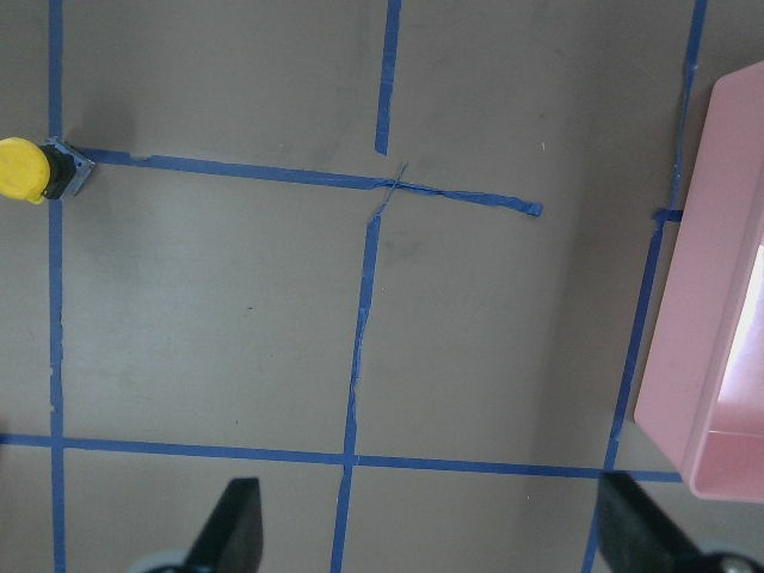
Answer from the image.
forward distance from the fingertips along the tool axis to the yellow cap - 7.7 in
end effector line-up move for the yellow cap - 9.4 in to the left; 4.4 in up
